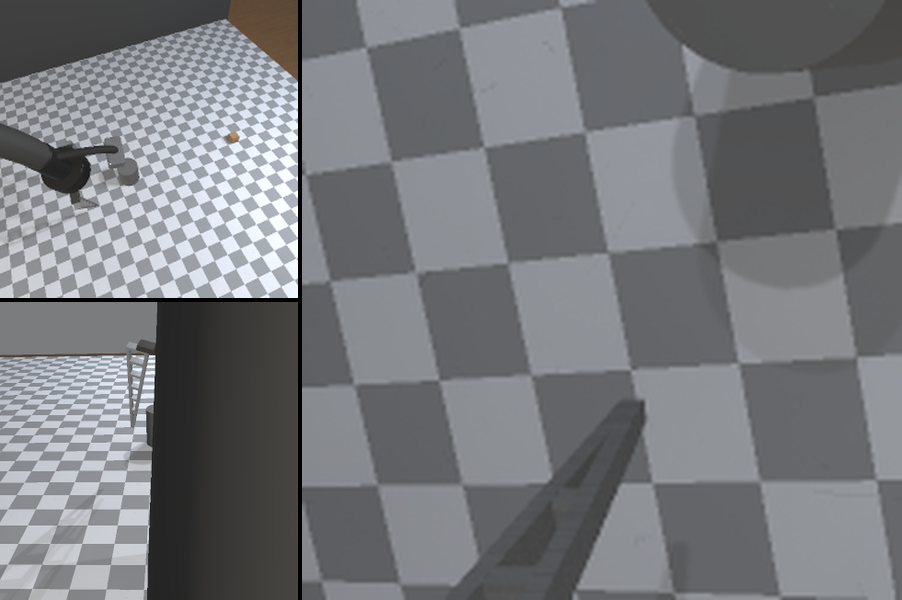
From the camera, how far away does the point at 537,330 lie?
0.242 metres

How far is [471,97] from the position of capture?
23.3 centimetres

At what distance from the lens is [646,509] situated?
238mm

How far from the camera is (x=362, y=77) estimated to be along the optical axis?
25.1 cm
